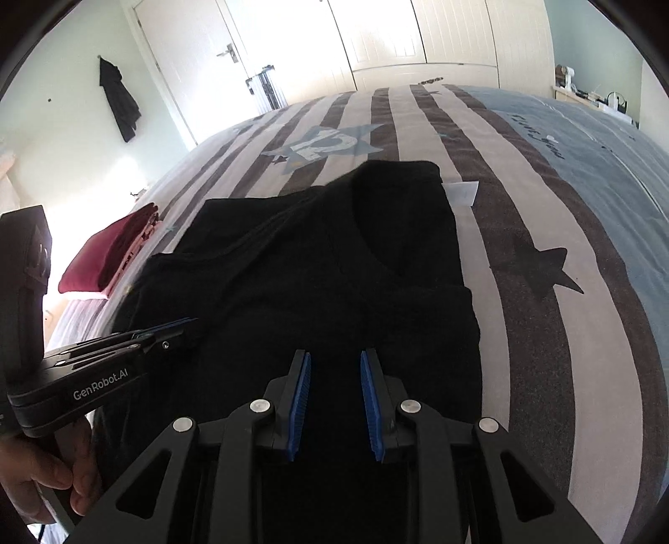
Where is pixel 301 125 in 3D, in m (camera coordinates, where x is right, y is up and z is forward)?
(-0.072, 0.348, 0.465)

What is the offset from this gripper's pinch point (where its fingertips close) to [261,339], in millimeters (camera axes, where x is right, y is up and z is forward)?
(-45, 7, 18)

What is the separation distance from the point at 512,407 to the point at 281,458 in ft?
0.355

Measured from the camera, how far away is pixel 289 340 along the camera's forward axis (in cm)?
14.2

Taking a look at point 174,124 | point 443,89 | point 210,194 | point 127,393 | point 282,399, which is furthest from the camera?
point 174,124

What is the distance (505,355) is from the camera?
112 mm

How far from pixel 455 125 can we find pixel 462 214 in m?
0.241

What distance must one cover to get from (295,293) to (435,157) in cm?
22.7

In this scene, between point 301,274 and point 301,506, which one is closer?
point 301,506

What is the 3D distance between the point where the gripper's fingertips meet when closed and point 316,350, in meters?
0.013

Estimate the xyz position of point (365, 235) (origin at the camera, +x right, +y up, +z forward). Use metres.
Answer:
(0.020, 0.037, 0.174)

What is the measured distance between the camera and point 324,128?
412 millimetres

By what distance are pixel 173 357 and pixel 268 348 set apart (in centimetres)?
8.2

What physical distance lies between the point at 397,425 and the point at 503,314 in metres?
0.101

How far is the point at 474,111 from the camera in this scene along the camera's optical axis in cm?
34.2

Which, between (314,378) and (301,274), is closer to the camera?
(314,378)

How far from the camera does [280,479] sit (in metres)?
0.096

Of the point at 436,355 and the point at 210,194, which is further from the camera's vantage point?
the point at 210,194

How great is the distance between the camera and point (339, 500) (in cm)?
8.9

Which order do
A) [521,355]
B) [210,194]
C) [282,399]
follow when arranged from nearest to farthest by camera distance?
[282,399], [521,355], [210,194]

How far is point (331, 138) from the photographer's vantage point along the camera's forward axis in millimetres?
366

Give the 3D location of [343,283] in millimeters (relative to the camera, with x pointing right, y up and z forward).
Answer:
(5, 4, 154)

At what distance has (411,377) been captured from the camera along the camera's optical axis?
111mm

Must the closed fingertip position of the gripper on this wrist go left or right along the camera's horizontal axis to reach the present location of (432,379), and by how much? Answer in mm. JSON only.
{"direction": "right", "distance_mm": 44}

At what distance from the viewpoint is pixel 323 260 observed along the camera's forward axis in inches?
6.67

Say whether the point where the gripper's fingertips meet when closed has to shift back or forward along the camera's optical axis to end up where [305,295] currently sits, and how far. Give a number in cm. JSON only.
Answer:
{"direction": "forward", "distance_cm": 2.9}

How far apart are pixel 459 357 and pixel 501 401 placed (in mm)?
34
